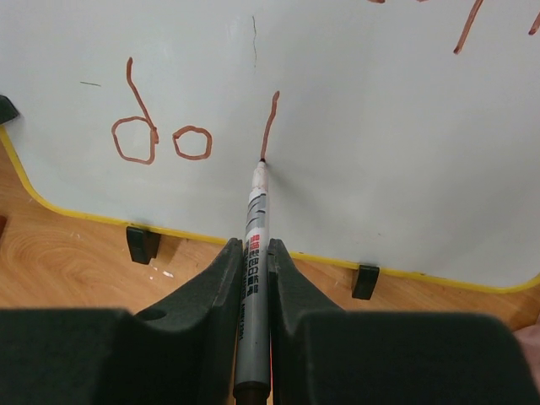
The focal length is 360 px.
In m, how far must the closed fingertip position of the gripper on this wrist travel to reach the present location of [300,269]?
0.132

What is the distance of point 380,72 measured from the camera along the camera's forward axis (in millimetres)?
161

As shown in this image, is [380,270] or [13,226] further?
[13,226]

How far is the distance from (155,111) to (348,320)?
0.184m

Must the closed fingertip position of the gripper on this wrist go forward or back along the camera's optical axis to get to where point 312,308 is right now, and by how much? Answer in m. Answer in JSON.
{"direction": "back", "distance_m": 0.069}

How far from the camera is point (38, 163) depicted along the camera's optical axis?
236mm

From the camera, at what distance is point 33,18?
0.562ft

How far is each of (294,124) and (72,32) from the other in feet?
0.382

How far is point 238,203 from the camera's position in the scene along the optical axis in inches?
8.95

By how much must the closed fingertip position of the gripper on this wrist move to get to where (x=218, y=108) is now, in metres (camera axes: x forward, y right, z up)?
(0.038, -0.022, 0.067)

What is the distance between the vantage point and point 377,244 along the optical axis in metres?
0.229

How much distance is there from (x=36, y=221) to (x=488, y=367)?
0.336 meters

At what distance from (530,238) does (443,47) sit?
0.413 feet

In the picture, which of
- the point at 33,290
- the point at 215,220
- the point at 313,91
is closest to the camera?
the point at 313,91

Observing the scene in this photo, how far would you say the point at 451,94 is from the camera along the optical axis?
0.532 feet

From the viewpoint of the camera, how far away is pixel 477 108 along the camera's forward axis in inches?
6.44

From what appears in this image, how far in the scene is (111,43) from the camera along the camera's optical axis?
0.173 m

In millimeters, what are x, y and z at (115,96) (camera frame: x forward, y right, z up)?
(192, -82, 56)

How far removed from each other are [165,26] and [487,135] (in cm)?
15.9

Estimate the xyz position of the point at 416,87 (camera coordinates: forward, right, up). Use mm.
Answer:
(163, 66, 52)

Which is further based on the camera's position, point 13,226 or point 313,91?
point 13,226

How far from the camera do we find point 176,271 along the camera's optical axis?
28.0 cm

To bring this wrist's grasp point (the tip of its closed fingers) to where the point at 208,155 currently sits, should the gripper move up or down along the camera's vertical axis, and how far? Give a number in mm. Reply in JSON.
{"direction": "up", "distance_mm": 45}

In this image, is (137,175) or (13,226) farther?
(13,226)

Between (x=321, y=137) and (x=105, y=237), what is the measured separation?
0.645 ft

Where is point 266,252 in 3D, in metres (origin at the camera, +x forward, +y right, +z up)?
(0.133, -0.001, -0.018)

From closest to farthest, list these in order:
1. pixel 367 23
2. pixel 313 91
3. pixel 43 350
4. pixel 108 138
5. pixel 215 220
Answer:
pixel 43 350, pixel 367 23, pixel 313 91, pixel 108 138, pixel 215 220
